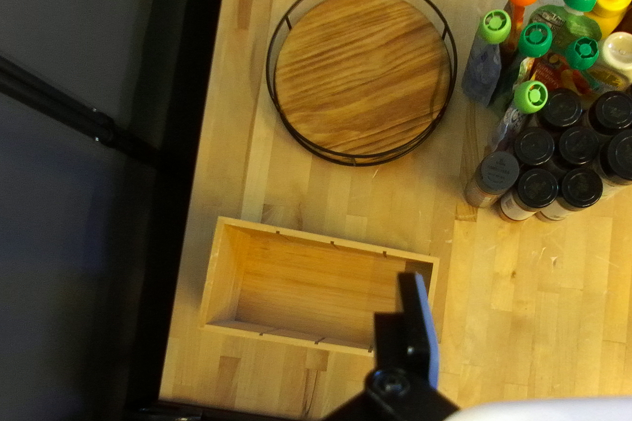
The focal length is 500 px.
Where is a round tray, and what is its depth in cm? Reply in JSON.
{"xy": [360, 62], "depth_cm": 64.2}
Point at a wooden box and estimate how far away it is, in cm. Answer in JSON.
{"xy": [300, 284], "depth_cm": 63.9}
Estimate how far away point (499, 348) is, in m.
0.622
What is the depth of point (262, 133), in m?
0.670
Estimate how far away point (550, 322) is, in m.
0.621
